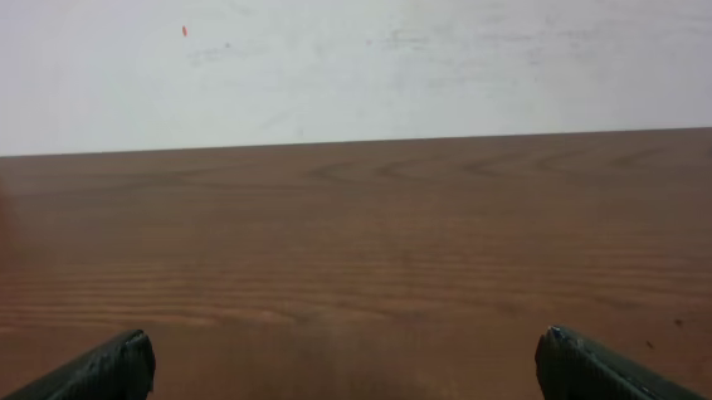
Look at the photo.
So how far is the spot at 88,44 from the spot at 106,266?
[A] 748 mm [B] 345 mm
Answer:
[B]
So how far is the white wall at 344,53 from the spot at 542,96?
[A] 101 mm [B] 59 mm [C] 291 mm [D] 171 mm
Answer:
[C]
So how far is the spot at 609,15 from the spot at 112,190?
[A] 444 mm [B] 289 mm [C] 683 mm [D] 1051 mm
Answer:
[C]
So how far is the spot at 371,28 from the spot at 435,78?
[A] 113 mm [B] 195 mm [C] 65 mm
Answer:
[A]
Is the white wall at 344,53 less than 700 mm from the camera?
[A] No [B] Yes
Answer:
[B]
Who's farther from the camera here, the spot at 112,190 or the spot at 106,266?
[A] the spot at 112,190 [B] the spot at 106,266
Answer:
[A]
